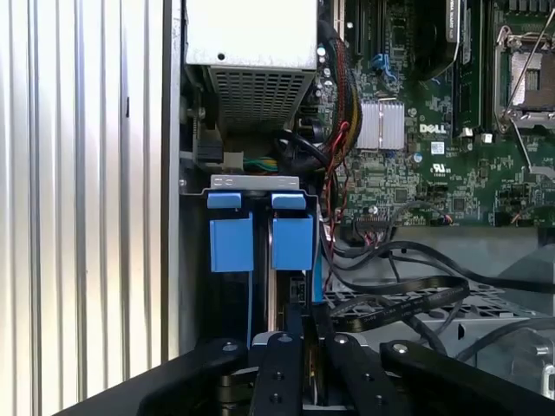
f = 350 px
### What's the camera depth reading for the point at (431, 33)? (Unit: millimeters)
270 millimeters

### What's the camera's distance to the point at (284, 169)? (Unit: millimeters)
252 millimeters

### How far is the point at (74, 240) from where the picture was taken? (Unit: millimeters)
306 millimeters

### distance from camera to the point at (49, 108)? (Unit: millimeters)
303 millimeters

### Please tell me the depth of the point at (14, 209) as seen from the camera. (Unit: millimeters)
299 millimeters

### Find the depth of the point at (88, 64). (Unit: millimeters)
308 millimeters

### Estimate the distance between the camera and the point at (22, 175). (Unit: millimeters)
300 millimeters

